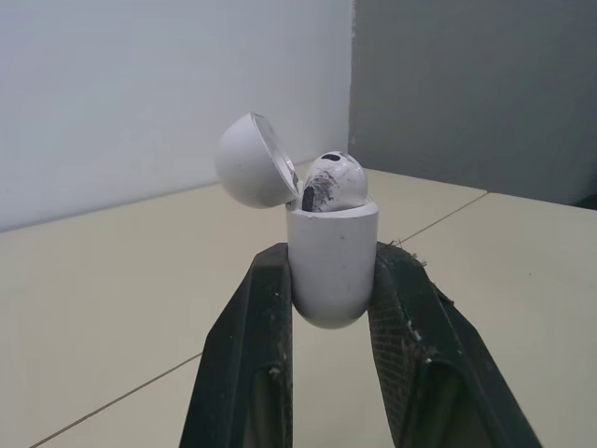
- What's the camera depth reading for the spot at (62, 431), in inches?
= 8.3
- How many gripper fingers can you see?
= I can see two gripper fingers.
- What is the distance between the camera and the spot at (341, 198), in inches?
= 3.0
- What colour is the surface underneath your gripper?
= Pale beige.
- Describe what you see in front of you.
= My two dark gripper fingers are holding a small white earbud case with its lid open, and at least one earbud is visible inside. Below and behind it is a pale beige surface with a dark seam running across it. In the background there is a light wall or panel on the left and a darker grey one on the right.
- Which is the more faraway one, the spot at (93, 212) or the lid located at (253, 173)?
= spot at (93, 212)
